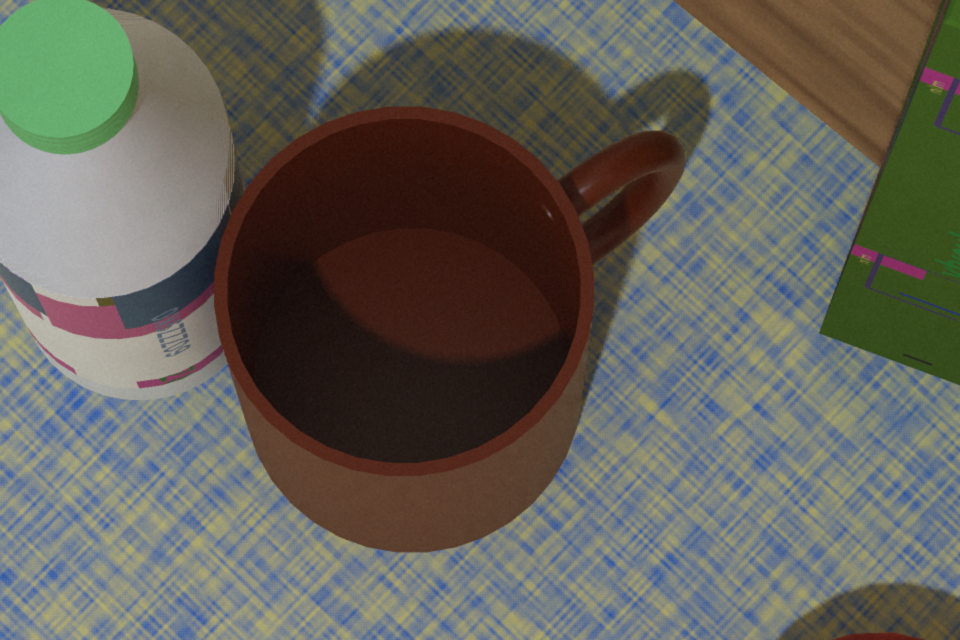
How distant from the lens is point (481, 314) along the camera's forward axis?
0.938 m

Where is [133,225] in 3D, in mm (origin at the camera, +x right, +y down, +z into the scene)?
(-74, -20, 800)

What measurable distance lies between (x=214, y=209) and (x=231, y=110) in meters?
0.139

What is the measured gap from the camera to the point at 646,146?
86.3 centimetres

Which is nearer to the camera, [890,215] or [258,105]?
[890,215]

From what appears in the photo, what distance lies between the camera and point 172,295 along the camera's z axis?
0.845 m

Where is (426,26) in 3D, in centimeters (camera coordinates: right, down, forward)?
(-1.4, -7.5, 95.9)

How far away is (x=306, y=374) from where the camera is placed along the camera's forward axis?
93.5 cm

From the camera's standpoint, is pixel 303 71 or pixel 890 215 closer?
pixel 890 215

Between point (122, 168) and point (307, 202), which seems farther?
point (307, 202)

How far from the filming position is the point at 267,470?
36.43 inches

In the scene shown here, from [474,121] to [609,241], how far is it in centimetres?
8.2

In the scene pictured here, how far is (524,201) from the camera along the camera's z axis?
0.874 meters

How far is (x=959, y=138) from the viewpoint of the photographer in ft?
2.454

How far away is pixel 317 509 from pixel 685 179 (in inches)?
5.14

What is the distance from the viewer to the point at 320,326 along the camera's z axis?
0.938 metres
